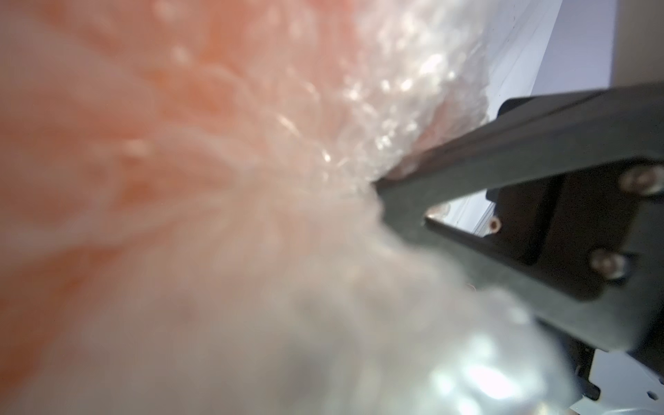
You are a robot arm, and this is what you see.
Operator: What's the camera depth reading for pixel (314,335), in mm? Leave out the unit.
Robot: 66
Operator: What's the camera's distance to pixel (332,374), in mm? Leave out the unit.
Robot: 66
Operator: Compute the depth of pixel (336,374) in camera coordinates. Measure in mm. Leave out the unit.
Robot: 67
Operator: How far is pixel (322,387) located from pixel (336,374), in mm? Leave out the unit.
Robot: 5
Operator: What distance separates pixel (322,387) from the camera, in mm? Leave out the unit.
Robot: 63
